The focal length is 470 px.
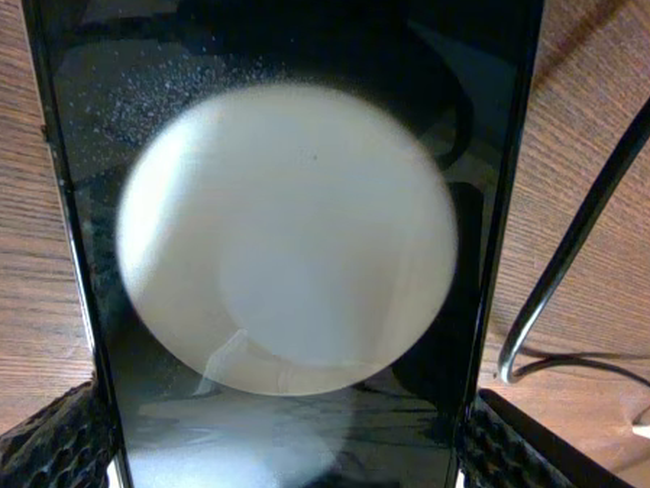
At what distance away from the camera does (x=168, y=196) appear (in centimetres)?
7.1

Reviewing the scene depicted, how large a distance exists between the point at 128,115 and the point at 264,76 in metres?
0.021

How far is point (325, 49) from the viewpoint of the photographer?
0.216ft

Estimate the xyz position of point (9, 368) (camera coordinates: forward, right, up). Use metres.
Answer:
(0.134, -0.094, -0.037)

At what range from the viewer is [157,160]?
6.9 cm

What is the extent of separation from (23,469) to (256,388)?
0.039 m

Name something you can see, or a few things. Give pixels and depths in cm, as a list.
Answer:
- phone [429, 346]: 8.9 cm

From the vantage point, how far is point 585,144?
13.9cm

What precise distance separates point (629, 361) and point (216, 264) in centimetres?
32.4

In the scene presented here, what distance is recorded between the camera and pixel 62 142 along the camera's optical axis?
6.8 centimetres

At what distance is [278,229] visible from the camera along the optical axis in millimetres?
75

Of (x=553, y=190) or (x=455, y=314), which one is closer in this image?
(x=455, y=314)

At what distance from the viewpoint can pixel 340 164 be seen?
0.072m

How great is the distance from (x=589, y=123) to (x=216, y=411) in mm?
122

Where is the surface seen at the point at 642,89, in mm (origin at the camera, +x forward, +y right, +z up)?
(129, 84, 41)

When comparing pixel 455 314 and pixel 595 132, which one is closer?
pixel 455 314

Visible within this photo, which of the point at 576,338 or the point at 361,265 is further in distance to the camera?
the point at 576,338

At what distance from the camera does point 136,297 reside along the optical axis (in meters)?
0.078
